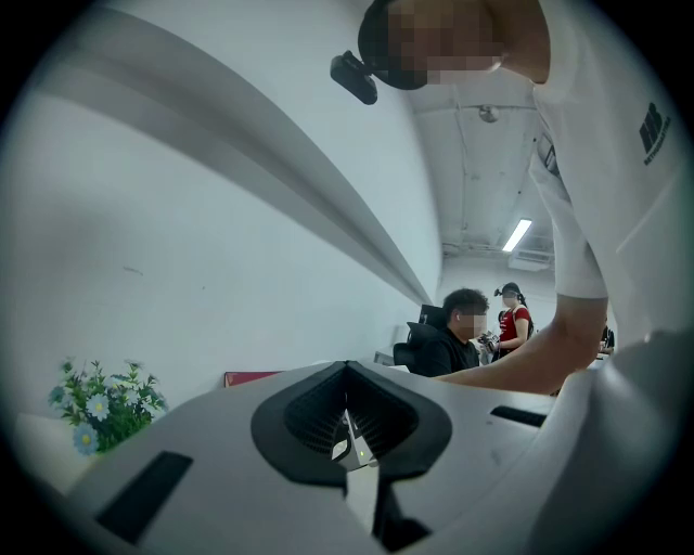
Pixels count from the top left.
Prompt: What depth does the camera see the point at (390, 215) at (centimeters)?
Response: The depth is 83.2 centimeters.

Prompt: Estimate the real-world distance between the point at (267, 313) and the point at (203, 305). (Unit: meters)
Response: ~0.196 meters

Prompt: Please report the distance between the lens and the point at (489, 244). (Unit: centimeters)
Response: Roughly 358.4 centimeters.

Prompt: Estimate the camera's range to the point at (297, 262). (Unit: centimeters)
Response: Roughly 57.3 centimeters.

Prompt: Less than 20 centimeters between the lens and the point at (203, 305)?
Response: No

